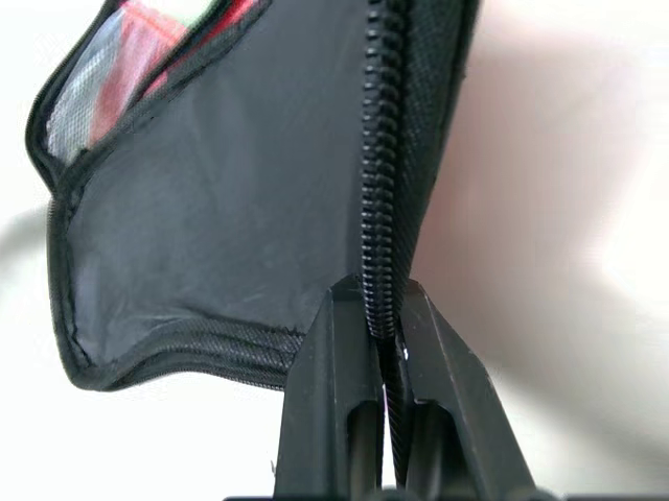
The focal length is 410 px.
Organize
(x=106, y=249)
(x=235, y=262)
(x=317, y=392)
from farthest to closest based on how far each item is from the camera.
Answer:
(x=106, y=249)
(x=235, y=262)
(x=317, y=392)

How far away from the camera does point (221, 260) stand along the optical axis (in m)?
0.144

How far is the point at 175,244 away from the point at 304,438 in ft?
0.405

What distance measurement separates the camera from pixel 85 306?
0.640 ft

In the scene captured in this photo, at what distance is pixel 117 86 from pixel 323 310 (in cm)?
20.3

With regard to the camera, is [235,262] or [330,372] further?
[235,262]

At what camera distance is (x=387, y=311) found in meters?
0.070

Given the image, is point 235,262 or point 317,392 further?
point 235,262

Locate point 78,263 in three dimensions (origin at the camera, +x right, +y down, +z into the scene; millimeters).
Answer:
(-125, 7, 205)

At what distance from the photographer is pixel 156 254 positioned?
16.9cm

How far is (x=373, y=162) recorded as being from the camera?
0.062 m

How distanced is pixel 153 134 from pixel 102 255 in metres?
0.062

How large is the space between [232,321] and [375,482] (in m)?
0.073

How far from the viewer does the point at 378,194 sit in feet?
0.207

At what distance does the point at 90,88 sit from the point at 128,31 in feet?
0.123

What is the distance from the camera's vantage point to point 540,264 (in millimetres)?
114

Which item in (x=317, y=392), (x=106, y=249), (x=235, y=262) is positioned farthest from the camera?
(x=106, y=249)

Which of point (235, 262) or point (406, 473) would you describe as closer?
point (406, 473)

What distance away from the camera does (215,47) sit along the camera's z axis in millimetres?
181

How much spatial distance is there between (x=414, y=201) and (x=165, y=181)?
0.141m

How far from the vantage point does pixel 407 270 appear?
7.1 centimetres

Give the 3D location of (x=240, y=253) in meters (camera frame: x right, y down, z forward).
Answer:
(-0.029, 0.001, 0.138)

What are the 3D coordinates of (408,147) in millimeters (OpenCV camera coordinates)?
(12, -15, 61)
